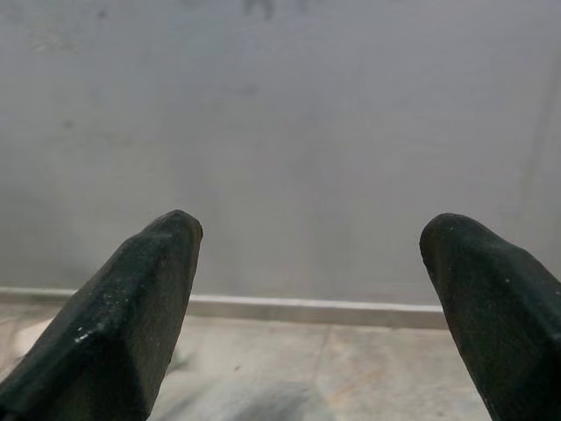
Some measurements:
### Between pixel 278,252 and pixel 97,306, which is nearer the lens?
Pixel 97,306.

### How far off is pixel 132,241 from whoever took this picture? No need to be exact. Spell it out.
Eight centimetres.

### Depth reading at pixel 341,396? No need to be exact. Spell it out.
Eighty-seven centimetres.

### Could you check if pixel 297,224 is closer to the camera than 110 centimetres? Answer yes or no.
Yes.

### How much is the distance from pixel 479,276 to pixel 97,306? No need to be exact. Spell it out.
Seven centimetres.

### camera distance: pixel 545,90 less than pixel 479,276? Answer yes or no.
No.

